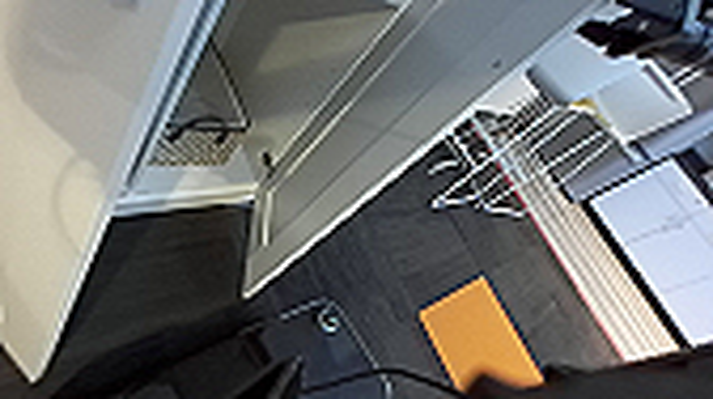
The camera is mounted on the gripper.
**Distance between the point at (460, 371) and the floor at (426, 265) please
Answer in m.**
0.471 m

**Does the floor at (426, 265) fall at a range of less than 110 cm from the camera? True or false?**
false

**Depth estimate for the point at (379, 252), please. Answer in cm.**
161.1 cm

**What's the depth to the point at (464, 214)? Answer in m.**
2.239 m

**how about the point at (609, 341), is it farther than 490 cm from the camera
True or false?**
false

